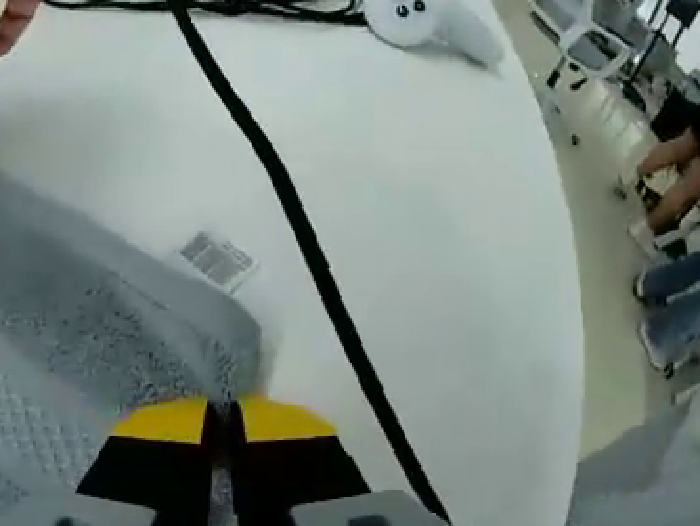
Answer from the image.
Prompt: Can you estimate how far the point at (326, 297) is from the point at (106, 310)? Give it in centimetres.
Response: about 8.4 centimetres

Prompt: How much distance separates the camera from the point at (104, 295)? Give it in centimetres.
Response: about 12.4 centimetres

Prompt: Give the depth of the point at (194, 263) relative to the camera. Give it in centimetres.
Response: about 15.1 centimetres

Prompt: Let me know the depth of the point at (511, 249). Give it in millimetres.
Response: about 216 millimetres

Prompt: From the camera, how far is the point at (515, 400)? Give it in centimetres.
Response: about 16.9 centimetres

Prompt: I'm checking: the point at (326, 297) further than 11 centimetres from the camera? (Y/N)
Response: Y

